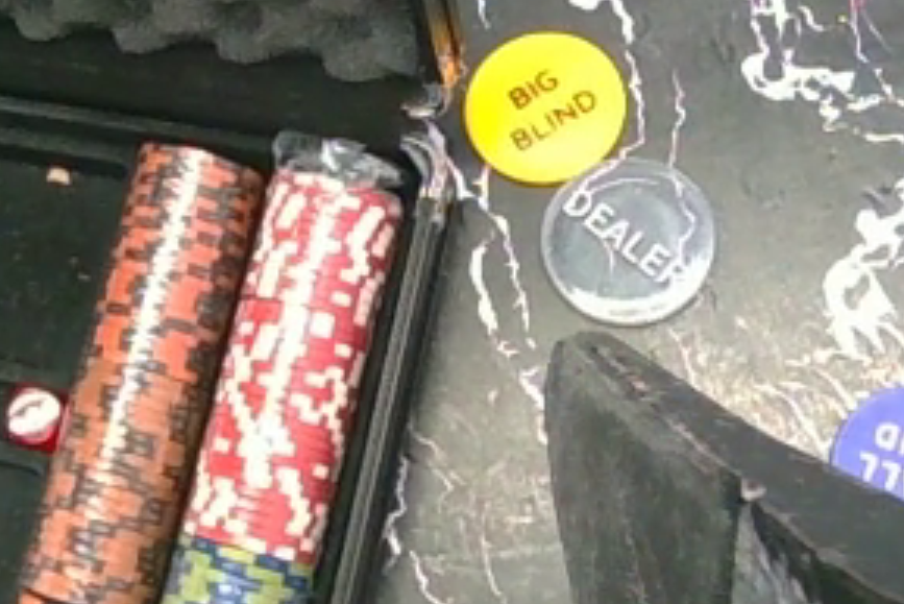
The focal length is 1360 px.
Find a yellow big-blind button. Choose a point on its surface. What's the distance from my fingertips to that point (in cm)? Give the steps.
Where the fingertips would meet: at (202, 363), depth ≈ 14.9 cm
Yellow big-blind button: at (542, 95), depth ≈ 42.1 cm
Forward = object depth - fingertip depth = 42.1 - 14.9 = 27.2 cm
Right of the fingertips ≈ 9.1 cm
Down from the fingertips ≈ -5.1 cm
Distance = √(forward² + right² + down²) = √(27.2² + 9.1² + (-5.1)²) = 29.1 cm
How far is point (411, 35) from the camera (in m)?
0.370
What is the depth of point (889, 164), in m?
0.388
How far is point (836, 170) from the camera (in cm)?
39.2
